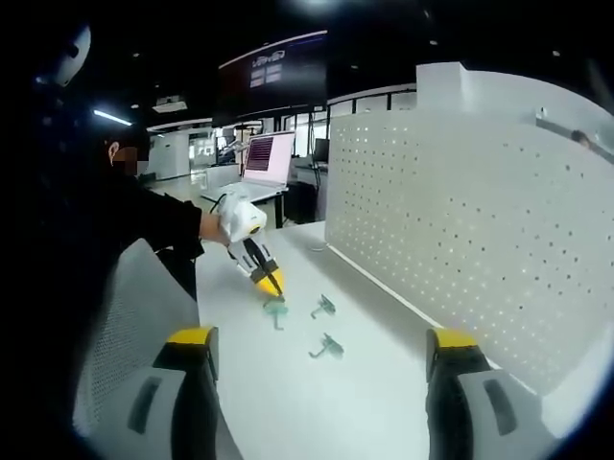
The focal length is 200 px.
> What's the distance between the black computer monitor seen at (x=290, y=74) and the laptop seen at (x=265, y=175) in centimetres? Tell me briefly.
Around 45.3 cm.
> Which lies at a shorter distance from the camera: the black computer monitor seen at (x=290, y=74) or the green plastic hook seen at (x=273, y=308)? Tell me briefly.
That would be the green plastic hook.
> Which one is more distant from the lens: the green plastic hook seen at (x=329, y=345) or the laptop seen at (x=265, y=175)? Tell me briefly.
My answer is the laptop.
